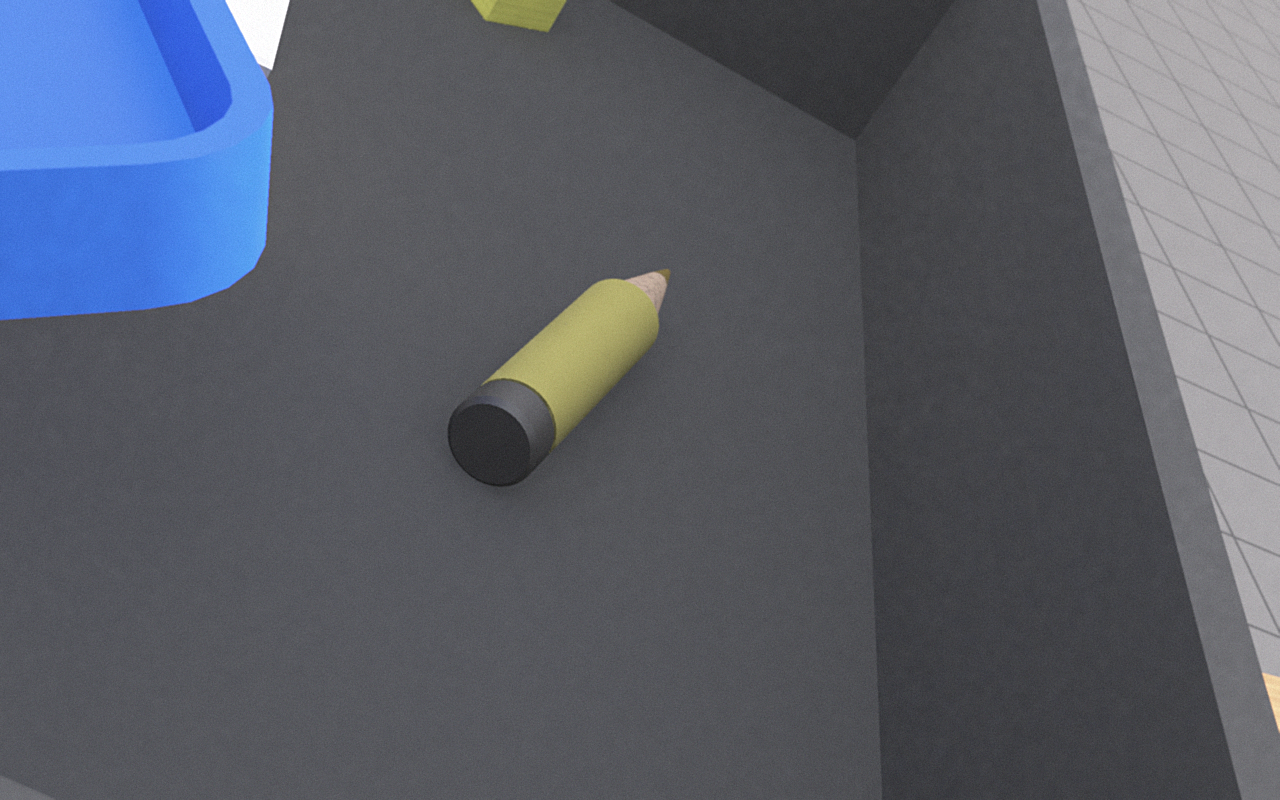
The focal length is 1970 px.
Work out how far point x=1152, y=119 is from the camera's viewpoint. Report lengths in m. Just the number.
0.695
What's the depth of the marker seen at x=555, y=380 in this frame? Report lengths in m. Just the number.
0.329
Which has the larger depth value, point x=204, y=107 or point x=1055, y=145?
point x=1055, y=145
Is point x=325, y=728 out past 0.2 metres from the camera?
Yes.
